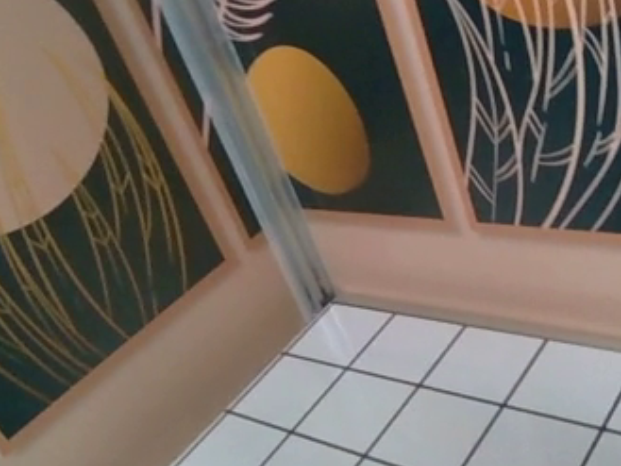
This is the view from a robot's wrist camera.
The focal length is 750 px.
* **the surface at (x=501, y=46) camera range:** 63.7 centimeters
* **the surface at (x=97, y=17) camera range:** 78.7 centimeters
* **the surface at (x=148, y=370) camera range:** 84.4 centimeters
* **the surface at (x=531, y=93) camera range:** 64.1 centimeters
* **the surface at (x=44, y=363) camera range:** 76.5 centimeters
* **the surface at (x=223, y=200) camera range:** 91.0 centimeters
